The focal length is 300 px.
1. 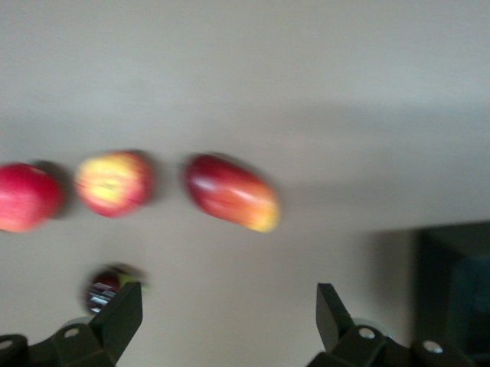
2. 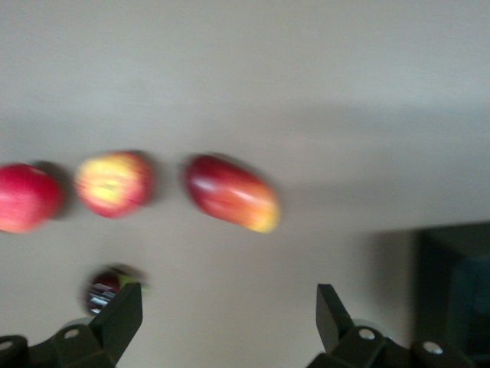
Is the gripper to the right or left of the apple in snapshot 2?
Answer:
Right.
